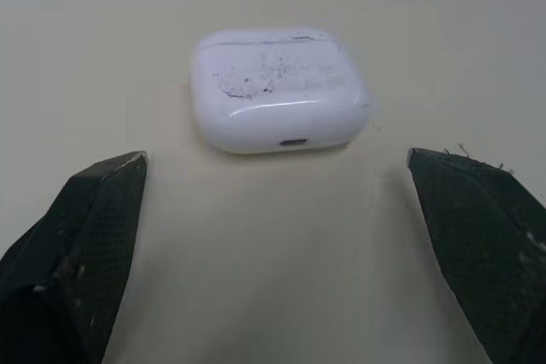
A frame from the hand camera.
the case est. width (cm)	5
